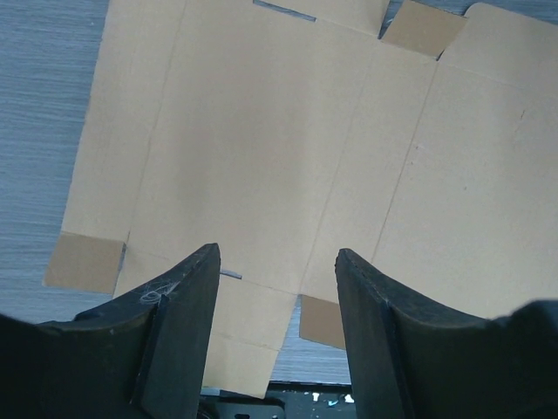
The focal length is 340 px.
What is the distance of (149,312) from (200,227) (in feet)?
0.885

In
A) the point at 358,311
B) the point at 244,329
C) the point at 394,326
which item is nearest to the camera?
the point at 394,326

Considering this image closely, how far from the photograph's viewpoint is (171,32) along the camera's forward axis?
12.49 inches

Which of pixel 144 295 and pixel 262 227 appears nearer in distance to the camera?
pixel 144 295

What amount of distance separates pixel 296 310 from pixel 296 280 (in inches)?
1.26

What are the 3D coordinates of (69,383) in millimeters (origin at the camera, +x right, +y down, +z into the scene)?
(-31, 26, 50)

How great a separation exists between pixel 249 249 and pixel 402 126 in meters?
0.191

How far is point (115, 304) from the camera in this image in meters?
0.084

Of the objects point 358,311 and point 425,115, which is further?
point 425,115

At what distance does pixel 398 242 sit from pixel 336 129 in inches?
5.04

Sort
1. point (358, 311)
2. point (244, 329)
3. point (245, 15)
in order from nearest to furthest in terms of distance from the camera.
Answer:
point (358, 311) → point (245, 15) → point (244, 329)

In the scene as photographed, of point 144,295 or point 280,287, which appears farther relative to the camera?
point 280,287

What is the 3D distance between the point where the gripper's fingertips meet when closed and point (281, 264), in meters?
0.201

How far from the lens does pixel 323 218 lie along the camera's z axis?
0.341m

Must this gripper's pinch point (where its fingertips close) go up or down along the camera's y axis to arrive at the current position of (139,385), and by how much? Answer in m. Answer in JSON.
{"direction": "down", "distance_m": 0.018}

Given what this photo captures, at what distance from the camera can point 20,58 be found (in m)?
0.319

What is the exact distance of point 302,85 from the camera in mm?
324

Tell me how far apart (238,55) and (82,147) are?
17.5 centimetres

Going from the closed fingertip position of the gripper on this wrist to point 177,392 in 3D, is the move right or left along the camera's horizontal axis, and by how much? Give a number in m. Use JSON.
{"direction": "left", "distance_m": 0.025}

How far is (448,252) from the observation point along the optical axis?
0.346 meters

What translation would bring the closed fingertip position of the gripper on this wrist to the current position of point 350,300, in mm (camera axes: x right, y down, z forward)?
(27, 14, -31)

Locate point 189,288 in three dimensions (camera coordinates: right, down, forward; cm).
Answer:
(-2.7, 2.3, 10.2)

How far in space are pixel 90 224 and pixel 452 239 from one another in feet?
1.196

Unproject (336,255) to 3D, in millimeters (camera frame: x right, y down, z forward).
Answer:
(57, 45, 346)

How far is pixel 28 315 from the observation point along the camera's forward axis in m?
0.352

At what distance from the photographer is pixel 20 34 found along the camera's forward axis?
1.038ft

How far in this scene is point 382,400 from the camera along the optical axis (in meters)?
0.084
